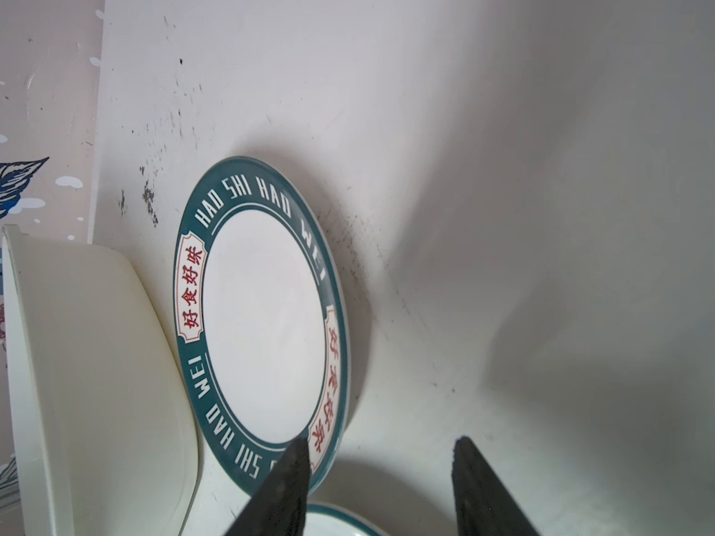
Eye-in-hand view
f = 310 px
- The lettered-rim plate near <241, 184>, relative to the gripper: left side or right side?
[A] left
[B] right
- A
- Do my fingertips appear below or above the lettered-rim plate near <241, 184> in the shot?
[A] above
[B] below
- B
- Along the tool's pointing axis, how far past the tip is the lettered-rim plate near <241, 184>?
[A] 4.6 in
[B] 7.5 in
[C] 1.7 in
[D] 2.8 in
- A
